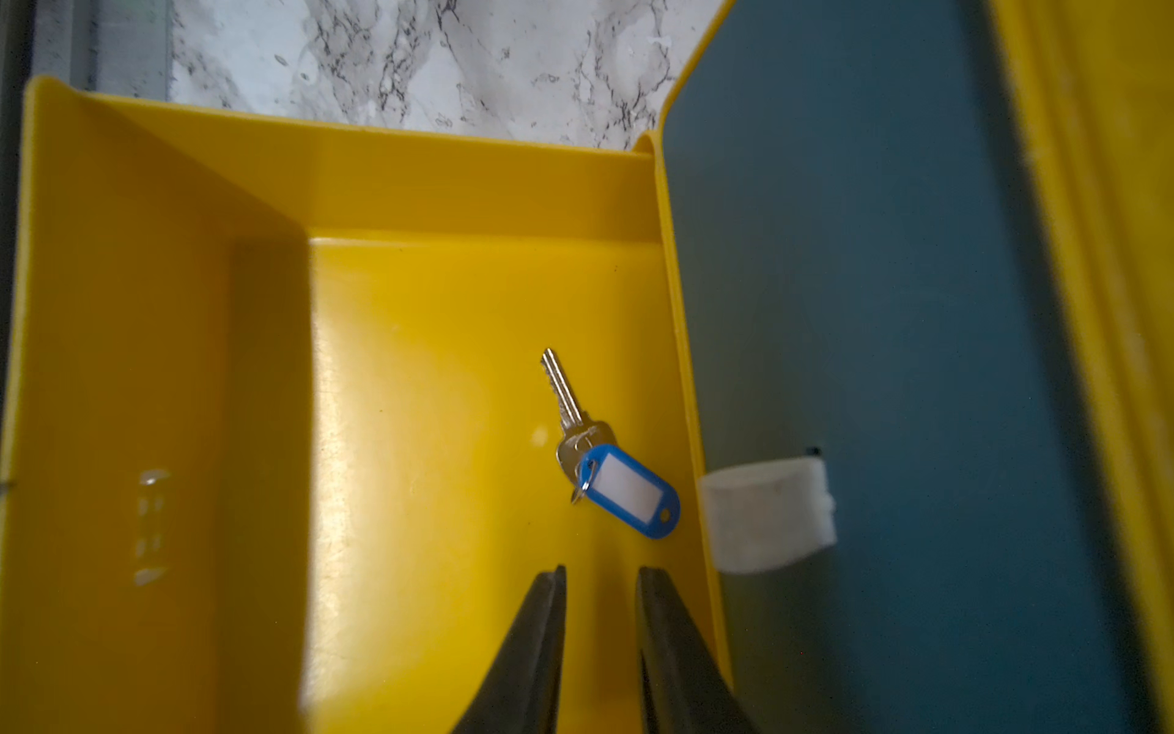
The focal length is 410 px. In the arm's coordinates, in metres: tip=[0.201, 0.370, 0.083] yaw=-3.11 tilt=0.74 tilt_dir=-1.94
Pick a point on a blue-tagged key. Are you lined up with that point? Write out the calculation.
Blue-tagged key: pixel (609, 478)
Where the gripper would land if it went straight down: (533, 541)
Error right in the image ≈ 0.029 m
Error up in the image ≈ 0.022 m
Image right, in the arm's axes = (cos(yaw), sin(yaw)) = (cos(-3.11), sin(-3.11)) = (-1.000, -0.032)
Image up, in the arm's axes = (-sin(yaw), cos(yaw)) = (0.032, -1.000)
Move = error right × image right + error up × image up = 0.029 × (-1.000, -0.032) + 0.022 × (0.032, -1.000) = (-0.028, -0.023) m
Target = tip + move = (0.201, 0.370) + (-0.028, -0.023) = (0.173, 0.347) m
Length of the move = √((-0.028)² + (-0.023)²) = 0.036 m
Lined up (within 0.02 m)? 0.036 ≥ 0.02, so no
